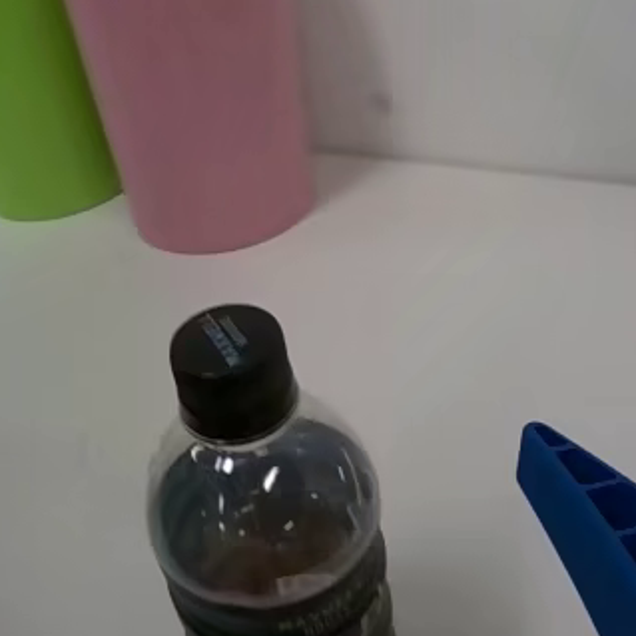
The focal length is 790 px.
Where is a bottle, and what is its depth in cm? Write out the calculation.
Pixel: (270, 569)
Edge pixels: (160, 566), (384, 540)
Span in the image = √((384 - 160)² + (566 - 540)²) = 226 px
Physical span ≈ 6.4 cm
Depth = focal length × physical span / span in the image = 790 × 6.4 / 226 = 22.4 cm
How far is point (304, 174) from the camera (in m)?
0.587
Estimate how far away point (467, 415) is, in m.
0.404
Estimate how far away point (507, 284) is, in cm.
49.2
